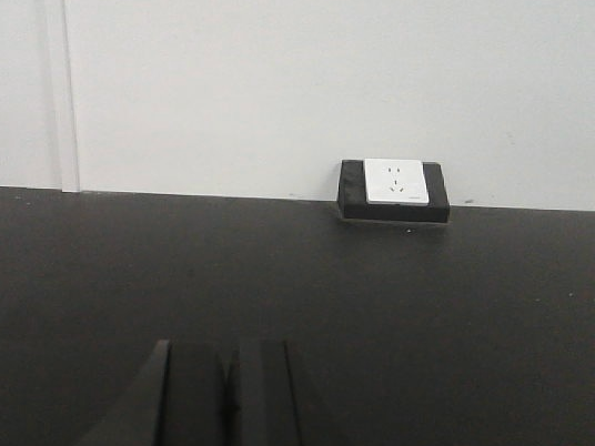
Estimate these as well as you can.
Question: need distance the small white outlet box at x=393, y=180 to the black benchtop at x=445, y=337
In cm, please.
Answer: 35.4

